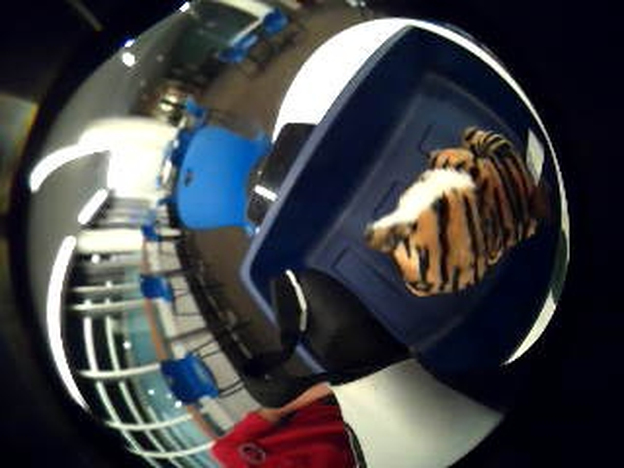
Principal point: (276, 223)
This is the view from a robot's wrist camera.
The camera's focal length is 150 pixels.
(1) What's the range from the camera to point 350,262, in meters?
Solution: About 0.173 m from the camera.
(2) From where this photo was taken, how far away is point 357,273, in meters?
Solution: That's 0.166 m.
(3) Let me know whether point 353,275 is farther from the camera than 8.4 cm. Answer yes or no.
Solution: Yes
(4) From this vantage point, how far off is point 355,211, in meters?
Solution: Looks like 0.171 m.
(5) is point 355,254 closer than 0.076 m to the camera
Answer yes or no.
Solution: No
